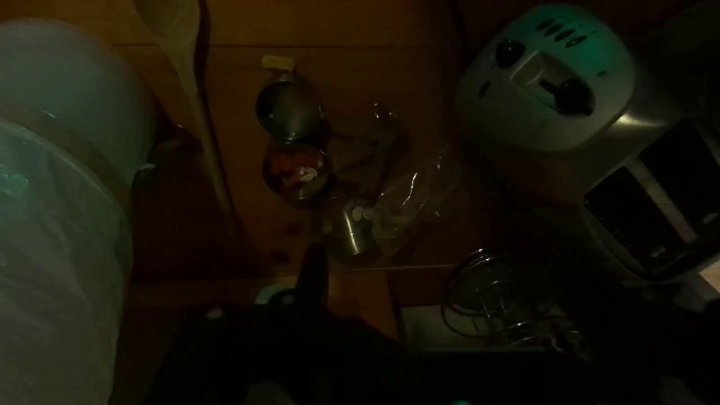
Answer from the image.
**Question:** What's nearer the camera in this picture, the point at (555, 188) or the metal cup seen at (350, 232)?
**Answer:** the point at (555, 188)

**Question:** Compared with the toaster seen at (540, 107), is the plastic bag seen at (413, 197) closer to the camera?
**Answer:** no

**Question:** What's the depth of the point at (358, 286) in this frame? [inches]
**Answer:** 22.5 in

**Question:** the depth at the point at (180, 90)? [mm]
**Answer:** 414 mm

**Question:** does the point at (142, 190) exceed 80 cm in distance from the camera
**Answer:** no

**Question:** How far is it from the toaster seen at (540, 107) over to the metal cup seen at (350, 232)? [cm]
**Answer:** 27.3 cm

